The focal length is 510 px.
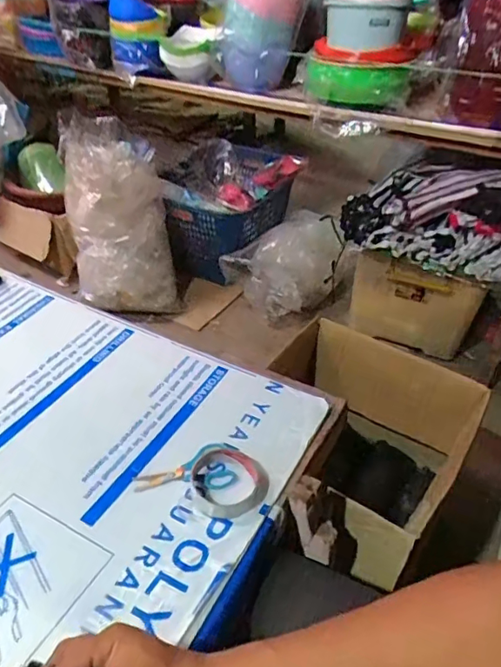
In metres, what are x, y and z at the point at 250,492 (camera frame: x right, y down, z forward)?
(0.001, 0.190, 0.609)

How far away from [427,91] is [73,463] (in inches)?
43.76

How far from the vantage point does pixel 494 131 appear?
104.6 centimetres

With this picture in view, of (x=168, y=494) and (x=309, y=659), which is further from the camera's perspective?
(x=168, y=494)

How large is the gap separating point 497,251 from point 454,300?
0.652 ft

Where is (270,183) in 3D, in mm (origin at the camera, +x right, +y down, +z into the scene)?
(63, -484, 1651)

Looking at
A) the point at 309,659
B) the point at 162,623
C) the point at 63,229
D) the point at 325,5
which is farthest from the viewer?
the point at 63,229

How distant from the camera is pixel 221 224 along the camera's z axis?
5.115 feet

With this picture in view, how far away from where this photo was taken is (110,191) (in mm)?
1413

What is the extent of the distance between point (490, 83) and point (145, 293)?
1.022 metres

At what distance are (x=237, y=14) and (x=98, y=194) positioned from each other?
57.8cm

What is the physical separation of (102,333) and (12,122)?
108.6 cm

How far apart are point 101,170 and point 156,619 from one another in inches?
46.79

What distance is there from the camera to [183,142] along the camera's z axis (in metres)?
2.743

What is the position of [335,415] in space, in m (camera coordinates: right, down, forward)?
(0.118, 0.114, 0.709)

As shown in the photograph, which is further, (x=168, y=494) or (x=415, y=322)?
(x=415, y=322)

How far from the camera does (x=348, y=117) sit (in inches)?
44.57

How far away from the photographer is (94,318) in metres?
0.868

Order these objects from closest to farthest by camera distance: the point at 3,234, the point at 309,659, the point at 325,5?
1. the point at 309,659
2. the point at 325,5
3. the point at 3,234

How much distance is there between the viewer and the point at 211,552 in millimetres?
556

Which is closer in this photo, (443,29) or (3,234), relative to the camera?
(443,29)

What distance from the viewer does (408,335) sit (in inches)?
58.04

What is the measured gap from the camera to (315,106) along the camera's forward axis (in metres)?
1.154
